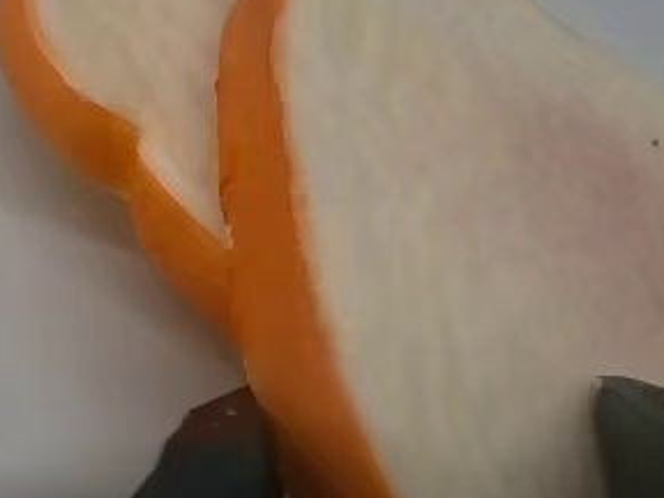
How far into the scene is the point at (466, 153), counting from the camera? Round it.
About 12 cm.

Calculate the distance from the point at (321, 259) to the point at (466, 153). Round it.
About 4 cm.

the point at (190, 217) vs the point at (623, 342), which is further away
The point at (623, 342).

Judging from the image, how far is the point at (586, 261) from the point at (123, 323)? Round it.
About 6 cm.

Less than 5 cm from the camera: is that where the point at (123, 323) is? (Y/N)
N.

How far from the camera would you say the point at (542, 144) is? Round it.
About 14 cm.

